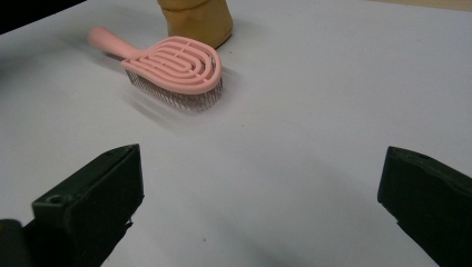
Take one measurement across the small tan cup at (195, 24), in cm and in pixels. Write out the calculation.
Real size ≈ 8.0 cm
Endpoints: (167, 24), (232, 24)
Size in pixels = 232 - 167 = 65 px
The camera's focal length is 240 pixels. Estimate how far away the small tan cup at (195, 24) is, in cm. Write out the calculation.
Distance = focal length * real size / size in pixels = 240 * 8.0 / 65 = 29.5 cm
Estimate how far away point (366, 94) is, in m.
0.218
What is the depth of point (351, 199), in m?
0.157
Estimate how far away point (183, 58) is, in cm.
24.9
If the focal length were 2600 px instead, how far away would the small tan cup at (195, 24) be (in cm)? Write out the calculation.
Distance = focal length * real size / size in pixels = 2600 * 8.0 / 65 = 320.0 cm
